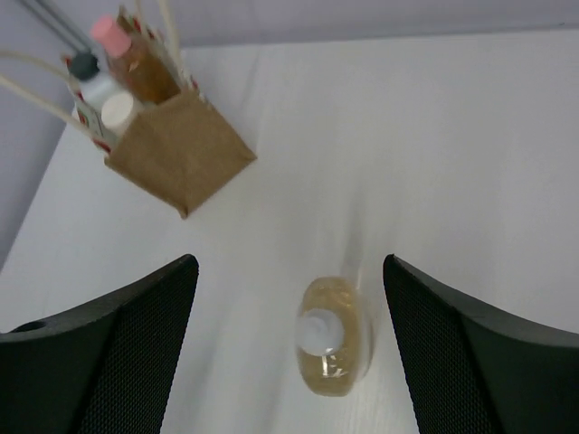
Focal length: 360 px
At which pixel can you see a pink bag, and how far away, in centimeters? The camera can't see the pink bag from here.
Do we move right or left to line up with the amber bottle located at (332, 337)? Right
